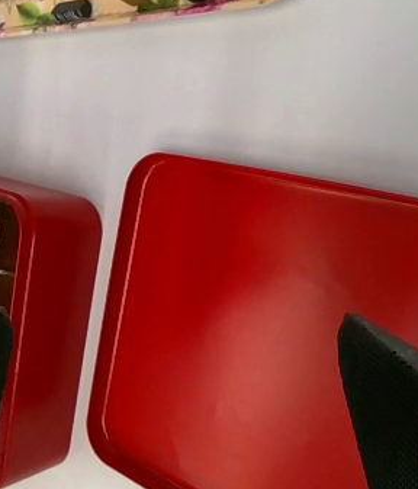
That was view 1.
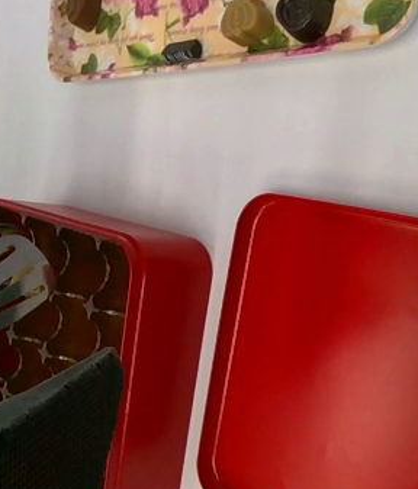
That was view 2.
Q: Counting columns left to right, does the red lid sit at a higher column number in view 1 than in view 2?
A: no
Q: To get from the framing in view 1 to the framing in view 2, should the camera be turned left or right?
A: left
